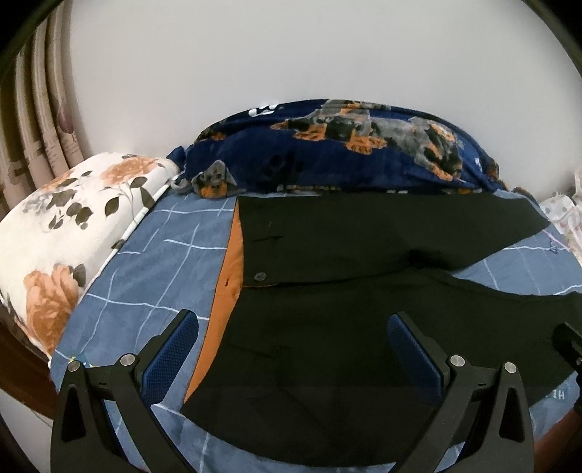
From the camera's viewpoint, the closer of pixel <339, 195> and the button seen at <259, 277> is the button seen at <259, 277>.
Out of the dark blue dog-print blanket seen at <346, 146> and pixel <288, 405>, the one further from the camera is the dark blue dog-print blanket seen at <346, 146>.
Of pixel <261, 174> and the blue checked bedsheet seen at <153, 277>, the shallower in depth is the blue checked bedsheet seen at <153, 277>.
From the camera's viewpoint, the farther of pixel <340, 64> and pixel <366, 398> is pixel <340, 64>.
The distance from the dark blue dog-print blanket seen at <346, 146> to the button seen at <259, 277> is 28.3 cm.
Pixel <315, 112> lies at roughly 43.6 cm from the camera.
